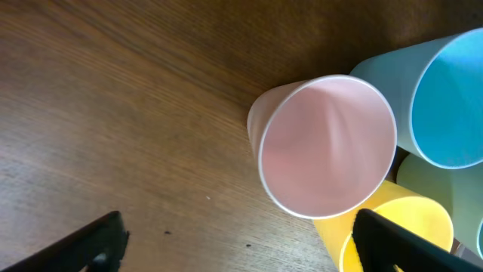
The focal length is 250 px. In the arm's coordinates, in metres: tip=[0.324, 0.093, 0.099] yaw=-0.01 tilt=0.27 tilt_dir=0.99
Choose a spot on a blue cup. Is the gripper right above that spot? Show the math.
Blue cup: at (410, 72)
Where the gripper would land: (221, 146)
Gap right in the image ≈ 0.095 m
Gap up in the image ≈ 0.060 m
Image right, in the arm's axes = (cos(yaw), sin(yaw)) = (cos(-0.01), sin(-0.01)) = (1.000, -0.010)
Image up, in the arm's axes = (-sin(yaw), cos(yaw)) = (0.010, 1.000)
Move = gap right × image right + gap up × image up = 0.095 × (1.000, -0.010) + 0.060 × (0.010, 1.000) = (0.096, 0.059) m
New position = tip + move = (0.324, 0.093) + (0.096, 0.059) = (0.420, 0.152) m
Distance to move = √(0.096² + 0.059²) = 0.113 m
Lined up (within 0.02 m)? 0.113 ≥ 0.02, so no
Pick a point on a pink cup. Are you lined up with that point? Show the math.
Pink cup: at (322, 124)
Where the gripper would land: (221, 146)
Gap right in the image ≈ 0.076 m
Gap up in the image ≈ 0.022 m
Image right, in the arm's axes = (cos(yaw), sin(yaw)) = (cos(-0.01), sin(-0.01)) = (1.000, -0.010)
Image up, in the arm's axes = (-sin(yaw), cos(yaw)) = (0.010, 1.000)
Move = gap right × image right + gap up × image up = 0.076 × (1.000, -0.010) + 0.022 × (0.010, 1.000) = (0.076, 0.021) m
New position = tip + move = (0.324, 0.093) + (0.076, 0.021) = (0.400, 0.114) m
Distance to move = √(0.076² + 0.021²) = 0.079 m
Lined up (within 0.02 m)? 0.079 ≥ 0.02, so no
